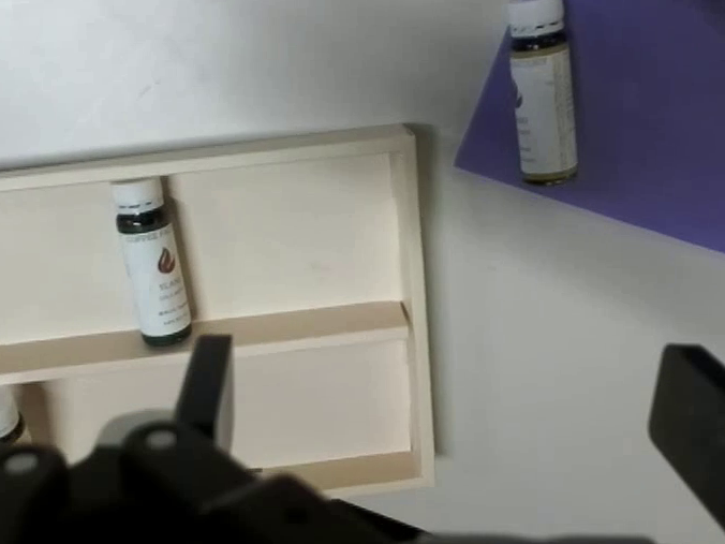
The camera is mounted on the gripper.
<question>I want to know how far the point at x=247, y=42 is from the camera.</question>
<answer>33.4 centimeters</answer>
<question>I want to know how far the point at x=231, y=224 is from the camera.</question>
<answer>36.0 centimeters</answer>
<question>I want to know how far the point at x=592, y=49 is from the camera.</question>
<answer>35.3 centimeters</answer>
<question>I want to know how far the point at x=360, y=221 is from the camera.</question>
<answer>36.7 centimeters</answer>
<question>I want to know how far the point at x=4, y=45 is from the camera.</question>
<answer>32.3 centimeters</answer>
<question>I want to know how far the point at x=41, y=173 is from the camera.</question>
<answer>32.6 centimeters</answer>
